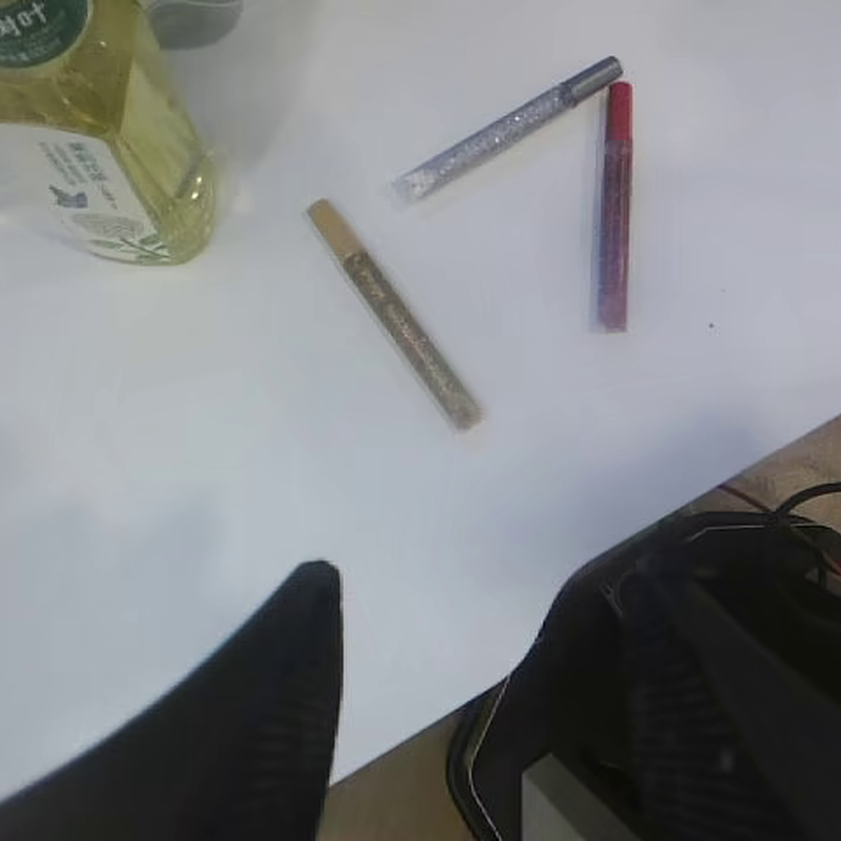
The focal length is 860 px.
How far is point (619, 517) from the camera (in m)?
0.400
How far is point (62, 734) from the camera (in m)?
0.363
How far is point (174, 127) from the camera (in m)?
0.342
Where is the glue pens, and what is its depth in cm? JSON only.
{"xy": [393, 316], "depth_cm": 40.6}
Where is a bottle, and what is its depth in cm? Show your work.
Position in the image: (81, 123)
Edges: (3, 156), (168, 84)
Apparent size = sqrt((168 - 3)^2 + (156 - 84)^2) = 180 px
True size ≈ 6.3 cm
Depth = focal length * true size / apparent size = 860 * 6.3 / 180 = 30.1 cm
